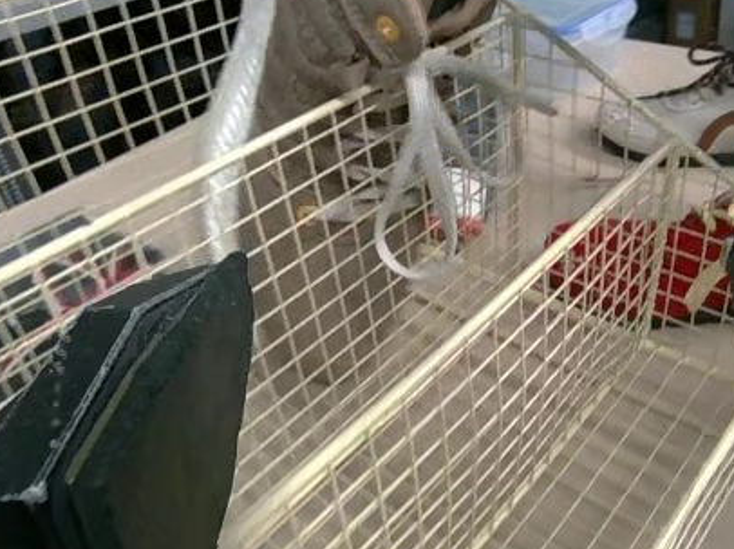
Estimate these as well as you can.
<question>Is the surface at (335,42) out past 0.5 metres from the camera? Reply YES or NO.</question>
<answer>NO.</answer>
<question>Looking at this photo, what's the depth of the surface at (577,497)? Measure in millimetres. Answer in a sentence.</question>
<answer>Along the camera's viewing axis, the surface at (577,497) is 319 millimetres out.</answer>
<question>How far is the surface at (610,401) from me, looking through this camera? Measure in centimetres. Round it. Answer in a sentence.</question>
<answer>Looking through the camera, the surface at (610,401) is about 36 centimetres away.</answer>
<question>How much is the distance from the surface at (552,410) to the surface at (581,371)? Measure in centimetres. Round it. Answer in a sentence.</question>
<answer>The distance of the surface at (552,410) from the surface at (581,371) is about 3 centimetres.</answer>
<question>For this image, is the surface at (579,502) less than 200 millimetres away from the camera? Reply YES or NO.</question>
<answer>NO.</answer>
